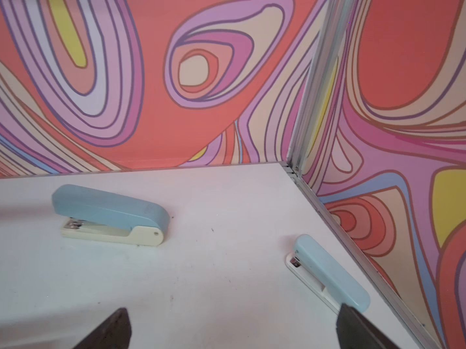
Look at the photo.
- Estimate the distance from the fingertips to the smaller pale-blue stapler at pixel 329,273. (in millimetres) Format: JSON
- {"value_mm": 207}
